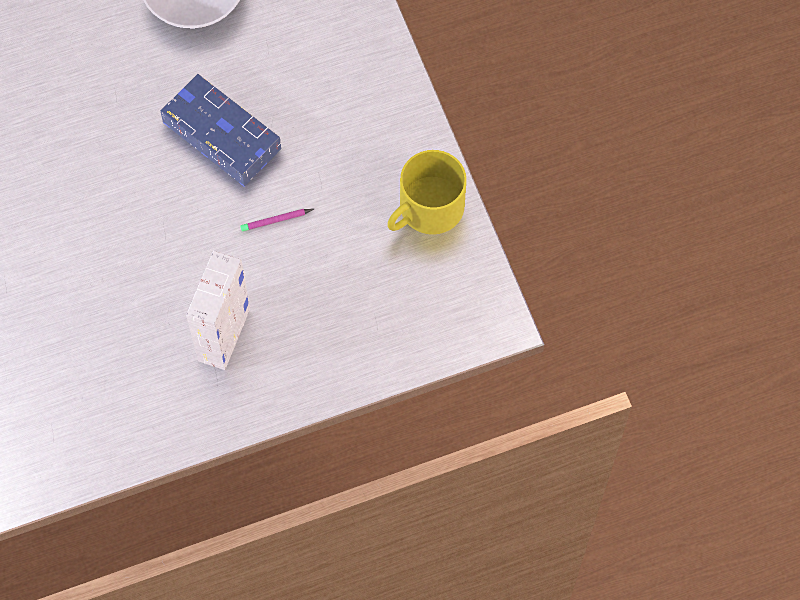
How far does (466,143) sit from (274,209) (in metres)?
0.979

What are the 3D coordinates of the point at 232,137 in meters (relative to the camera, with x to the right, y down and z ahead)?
(-0.234, -0.227, 2.762)

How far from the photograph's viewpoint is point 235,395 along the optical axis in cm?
265.4

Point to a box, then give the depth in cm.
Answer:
[221,129], 276.7 cm

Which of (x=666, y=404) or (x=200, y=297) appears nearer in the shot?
(x=200, y=297)

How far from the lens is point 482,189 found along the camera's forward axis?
11.947ft

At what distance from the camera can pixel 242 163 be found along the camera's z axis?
2747mm

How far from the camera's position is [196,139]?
2.763 metres

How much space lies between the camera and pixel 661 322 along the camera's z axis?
353.9 centimetres

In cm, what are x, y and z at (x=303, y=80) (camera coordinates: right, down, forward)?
(-13.9, -31.5, 284.0)

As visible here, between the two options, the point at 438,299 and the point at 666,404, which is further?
the point at 666,404

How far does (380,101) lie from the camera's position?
2.827m

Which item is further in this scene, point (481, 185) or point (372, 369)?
point (481, 185)

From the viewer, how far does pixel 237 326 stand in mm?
2657

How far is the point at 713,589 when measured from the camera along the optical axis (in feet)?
10.991

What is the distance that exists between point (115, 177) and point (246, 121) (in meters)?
0.201

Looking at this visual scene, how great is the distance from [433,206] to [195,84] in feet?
1.246

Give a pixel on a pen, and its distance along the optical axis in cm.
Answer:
(274,219), 274.5 cm

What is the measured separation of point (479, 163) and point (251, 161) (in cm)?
98.2
